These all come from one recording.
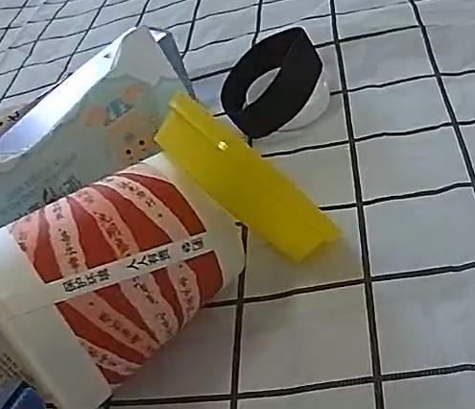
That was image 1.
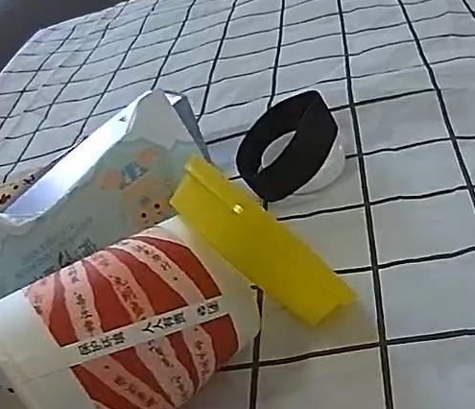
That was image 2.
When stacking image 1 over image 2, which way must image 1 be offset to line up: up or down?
Down.
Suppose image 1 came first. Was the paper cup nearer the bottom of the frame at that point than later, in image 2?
No.
